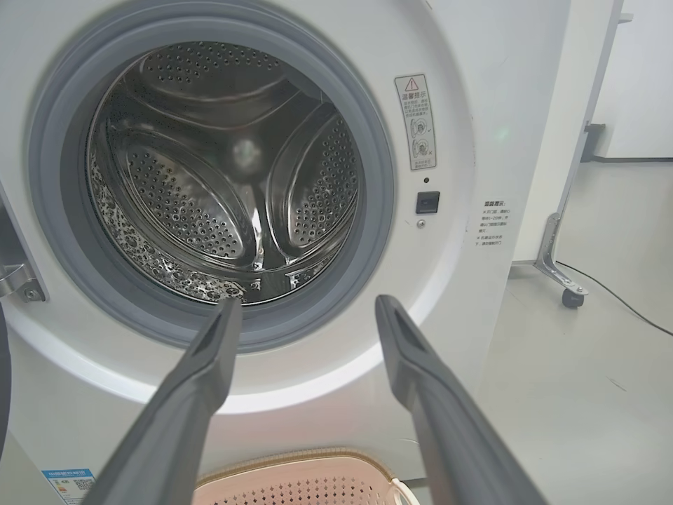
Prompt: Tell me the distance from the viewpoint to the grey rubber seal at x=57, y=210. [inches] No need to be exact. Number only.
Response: 11

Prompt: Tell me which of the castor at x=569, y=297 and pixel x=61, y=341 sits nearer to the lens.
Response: pixel x=61, y=341

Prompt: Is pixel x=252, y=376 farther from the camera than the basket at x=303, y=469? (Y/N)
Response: N

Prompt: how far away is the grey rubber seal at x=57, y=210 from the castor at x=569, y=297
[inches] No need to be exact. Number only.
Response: 44

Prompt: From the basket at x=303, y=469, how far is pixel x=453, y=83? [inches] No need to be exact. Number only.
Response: 18

